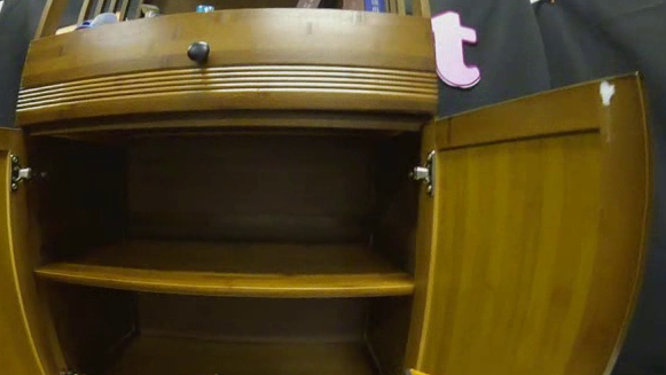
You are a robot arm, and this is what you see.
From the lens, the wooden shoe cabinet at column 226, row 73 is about 16 inches away.
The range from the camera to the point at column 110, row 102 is 15 inches.
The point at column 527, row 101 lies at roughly 10 inches from the camera.
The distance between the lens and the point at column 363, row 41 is 17 inches.
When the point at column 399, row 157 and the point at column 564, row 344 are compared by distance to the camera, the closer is the point at column 564, row 344.
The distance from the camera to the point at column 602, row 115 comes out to 7 inches.
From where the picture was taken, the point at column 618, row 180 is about 7 inches away.
